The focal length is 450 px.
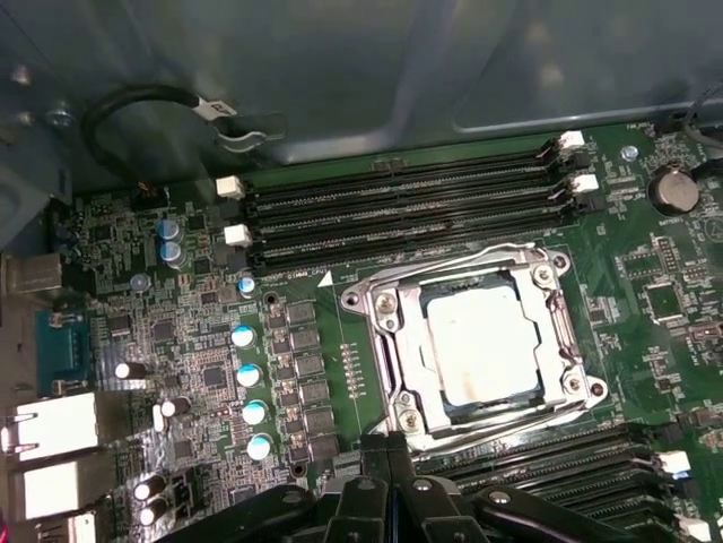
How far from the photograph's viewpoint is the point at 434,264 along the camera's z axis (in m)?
0.190

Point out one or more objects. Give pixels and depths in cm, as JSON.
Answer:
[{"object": "cover", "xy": [390, 328], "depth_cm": 18.1}, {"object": "board", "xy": [633, 307], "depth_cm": 19.8}, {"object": "cpu", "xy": [480, 341], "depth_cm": 17.9}]

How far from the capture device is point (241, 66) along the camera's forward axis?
13.8cm

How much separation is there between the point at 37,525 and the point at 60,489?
0.018m

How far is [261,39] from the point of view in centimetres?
12.8

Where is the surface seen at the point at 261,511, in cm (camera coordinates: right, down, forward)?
(-2.2, 5.2, 9.9)

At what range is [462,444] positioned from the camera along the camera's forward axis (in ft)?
0.576

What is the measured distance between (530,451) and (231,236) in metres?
0.144

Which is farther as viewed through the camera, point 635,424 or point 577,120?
point 577,120

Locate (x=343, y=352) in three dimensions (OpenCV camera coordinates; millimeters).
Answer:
(-6, 30, 180)

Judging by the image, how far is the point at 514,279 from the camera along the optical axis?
0.617ft

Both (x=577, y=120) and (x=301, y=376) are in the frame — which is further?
(x=577, y=120)

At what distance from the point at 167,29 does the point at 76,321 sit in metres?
0.112

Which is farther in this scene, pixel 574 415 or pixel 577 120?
pixel 577 120

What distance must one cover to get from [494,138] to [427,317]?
0.093m

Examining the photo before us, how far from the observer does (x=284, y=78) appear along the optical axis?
147 mm

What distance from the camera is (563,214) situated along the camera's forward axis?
0.646 feet

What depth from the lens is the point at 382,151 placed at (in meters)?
0.202
